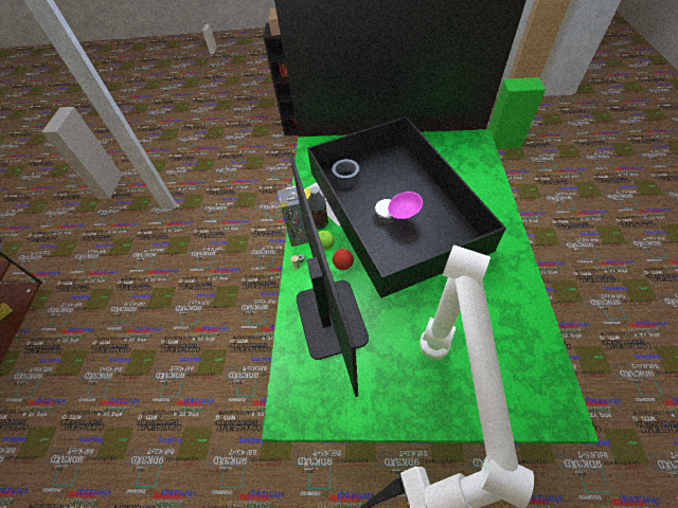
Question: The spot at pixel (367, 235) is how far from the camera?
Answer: 125 cm

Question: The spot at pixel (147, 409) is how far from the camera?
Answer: 166 cm

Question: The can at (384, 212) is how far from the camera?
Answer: 125 cm

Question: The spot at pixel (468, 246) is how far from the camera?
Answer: 108 cm

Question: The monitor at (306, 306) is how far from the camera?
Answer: 110 cm

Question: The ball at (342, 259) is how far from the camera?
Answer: 113 cm

